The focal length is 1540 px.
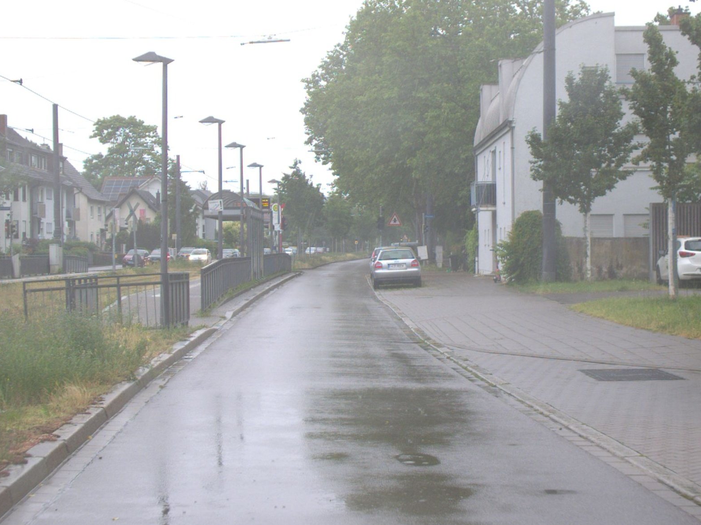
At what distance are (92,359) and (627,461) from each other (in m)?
5.85

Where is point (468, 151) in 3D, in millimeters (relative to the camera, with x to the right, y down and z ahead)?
(5797, -5440, 75954)

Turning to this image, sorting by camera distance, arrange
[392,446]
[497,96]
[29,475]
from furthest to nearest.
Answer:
[497,96], [392,446], [29,475]

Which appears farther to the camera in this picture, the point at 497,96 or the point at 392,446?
the point at 497,96

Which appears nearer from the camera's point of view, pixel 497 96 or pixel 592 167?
pixel 592 167

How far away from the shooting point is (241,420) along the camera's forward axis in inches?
517

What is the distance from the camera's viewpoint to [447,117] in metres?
73.0

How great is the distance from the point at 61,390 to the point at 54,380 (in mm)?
198

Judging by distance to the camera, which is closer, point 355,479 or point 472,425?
point 355,479

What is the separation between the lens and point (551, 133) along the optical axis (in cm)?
4617

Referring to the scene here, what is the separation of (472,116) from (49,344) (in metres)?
59.7

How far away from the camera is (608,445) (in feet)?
38.4

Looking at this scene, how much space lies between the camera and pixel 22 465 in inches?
382

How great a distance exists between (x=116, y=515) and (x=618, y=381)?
9.34 metres

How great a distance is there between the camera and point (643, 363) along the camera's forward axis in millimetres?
19309

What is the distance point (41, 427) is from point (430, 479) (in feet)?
10.5

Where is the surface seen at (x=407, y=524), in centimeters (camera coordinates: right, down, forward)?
(30, 140, 827)

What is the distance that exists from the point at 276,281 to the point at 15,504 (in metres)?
46.1

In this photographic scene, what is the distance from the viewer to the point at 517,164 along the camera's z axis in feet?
190

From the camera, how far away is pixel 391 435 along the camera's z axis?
39.6 feet

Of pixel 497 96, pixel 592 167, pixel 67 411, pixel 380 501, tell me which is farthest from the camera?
pixel 497 96

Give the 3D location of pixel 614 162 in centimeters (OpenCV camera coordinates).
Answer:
(784, -296, 4579)

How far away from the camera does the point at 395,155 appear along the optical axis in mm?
75803
